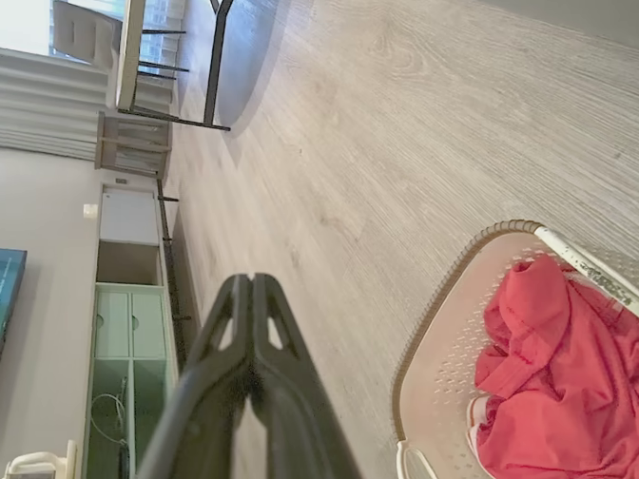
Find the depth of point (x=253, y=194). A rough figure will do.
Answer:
1.6 m
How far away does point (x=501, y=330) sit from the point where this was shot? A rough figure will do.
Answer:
0.5 m
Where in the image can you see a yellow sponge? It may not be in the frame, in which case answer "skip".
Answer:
skip
